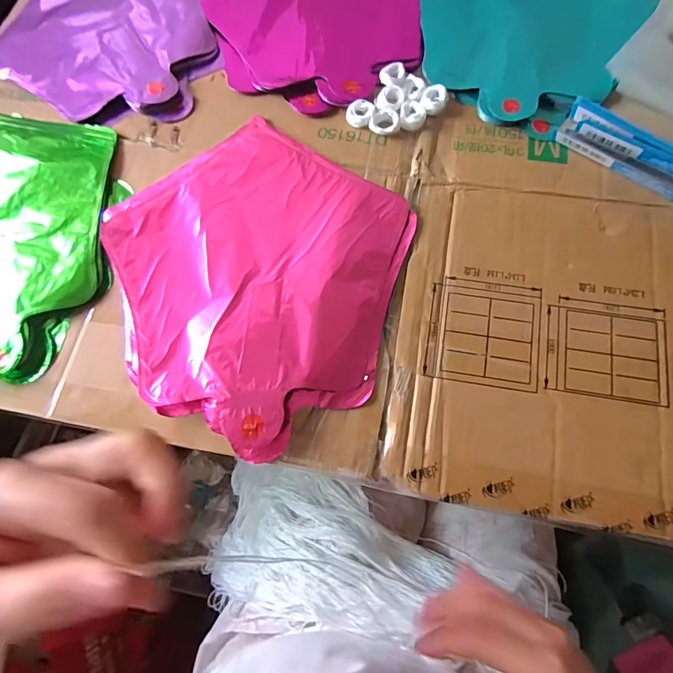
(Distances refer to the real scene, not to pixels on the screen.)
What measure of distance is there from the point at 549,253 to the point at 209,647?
0.510 metres

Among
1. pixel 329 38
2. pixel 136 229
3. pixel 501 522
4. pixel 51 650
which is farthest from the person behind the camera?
pixel 51 650

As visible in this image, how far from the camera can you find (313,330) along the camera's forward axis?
31.2cm

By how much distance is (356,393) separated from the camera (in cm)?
31.1

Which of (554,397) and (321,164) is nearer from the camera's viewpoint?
(554,397)

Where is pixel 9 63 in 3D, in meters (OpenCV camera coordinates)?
(-0.340, -0.287, 0.444)

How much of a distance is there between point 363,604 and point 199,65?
54.4 cm

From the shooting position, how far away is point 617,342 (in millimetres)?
297

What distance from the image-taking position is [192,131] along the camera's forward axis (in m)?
0.393

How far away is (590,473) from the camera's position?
0.279 metres

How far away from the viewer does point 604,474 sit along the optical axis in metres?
0.278

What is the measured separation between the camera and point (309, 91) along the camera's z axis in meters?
0.387

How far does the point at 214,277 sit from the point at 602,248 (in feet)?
1.005

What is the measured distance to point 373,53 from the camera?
1.276 feet

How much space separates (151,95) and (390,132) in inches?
9.06

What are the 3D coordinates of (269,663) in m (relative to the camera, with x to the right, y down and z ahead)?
(-0.055, 0.276, 0.381)

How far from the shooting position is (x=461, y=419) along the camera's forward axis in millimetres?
297

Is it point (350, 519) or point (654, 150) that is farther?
point (350, 519)

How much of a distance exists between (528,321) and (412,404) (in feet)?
0.356

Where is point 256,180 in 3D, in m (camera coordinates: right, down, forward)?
(-0.068, -0.136, 0.359)

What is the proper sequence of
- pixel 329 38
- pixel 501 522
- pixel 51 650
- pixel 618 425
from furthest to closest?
1. pixel 51 650
2. pixel 501 522
3. pixel 329 38
4. pixel 618 425

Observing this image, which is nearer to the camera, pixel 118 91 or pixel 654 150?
pixel 654 150

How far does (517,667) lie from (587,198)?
0.325 metres
